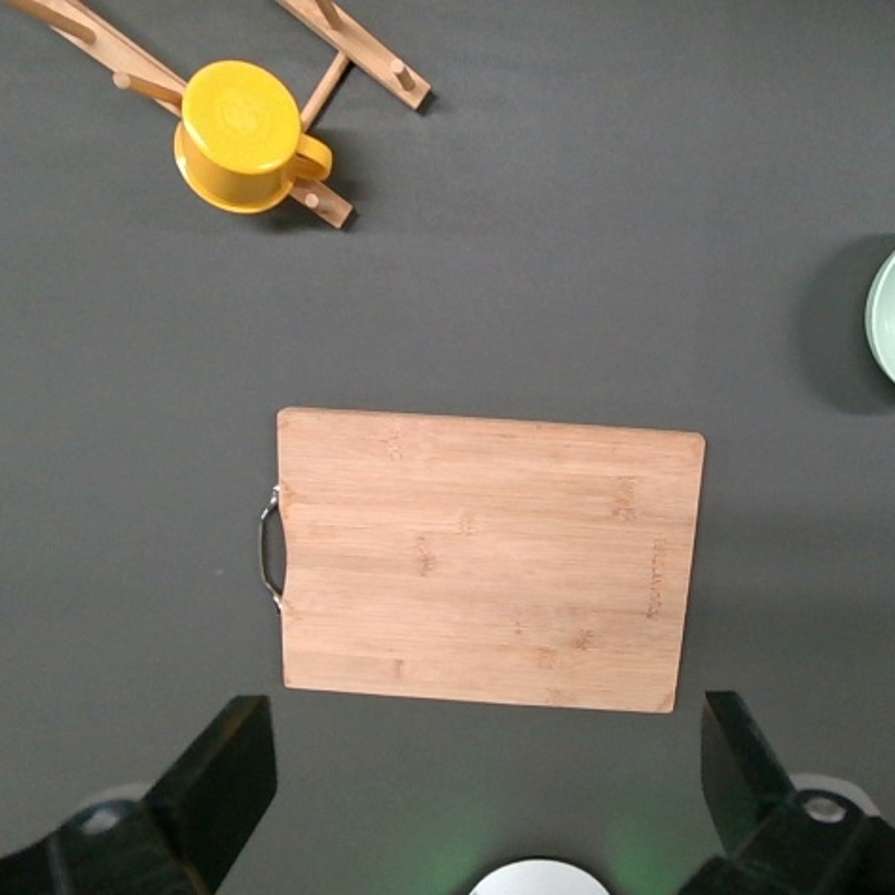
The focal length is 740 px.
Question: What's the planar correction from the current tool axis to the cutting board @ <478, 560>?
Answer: 1.5 in left / 2.1 in down

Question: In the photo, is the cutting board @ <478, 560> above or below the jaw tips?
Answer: above

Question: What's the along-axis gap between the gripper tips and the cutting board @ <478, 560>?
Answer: 16.9 in

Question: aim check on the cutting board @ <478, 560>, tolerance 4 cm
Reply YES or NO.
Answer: NO

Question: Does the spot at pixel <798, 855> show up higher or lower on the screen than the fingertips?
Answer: lower

